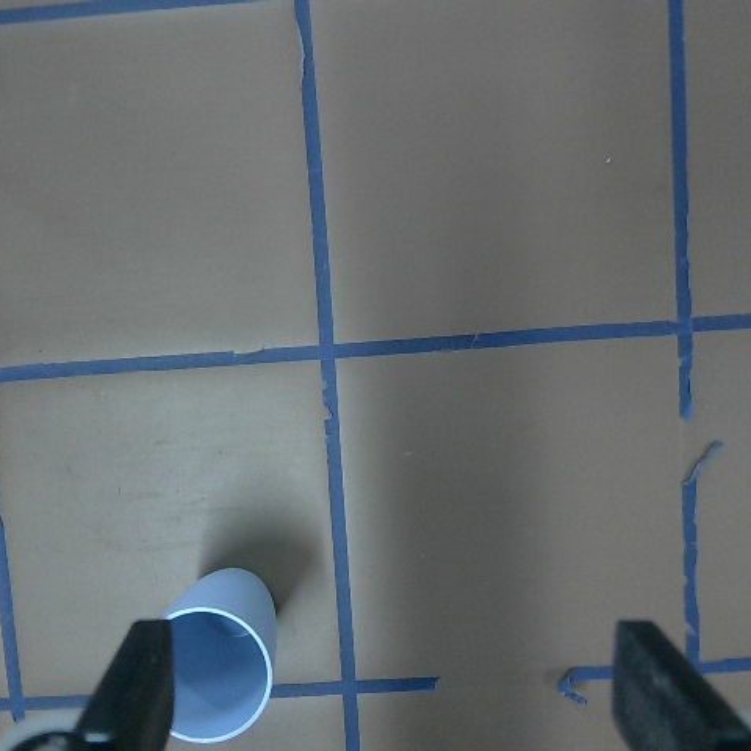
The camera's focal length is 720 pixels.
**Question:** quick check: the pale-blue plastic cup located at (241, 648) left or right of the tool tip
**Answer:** Left.

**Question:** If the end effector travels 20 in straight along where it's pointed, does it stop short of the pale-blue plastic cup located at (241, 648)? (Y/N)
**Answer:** N.

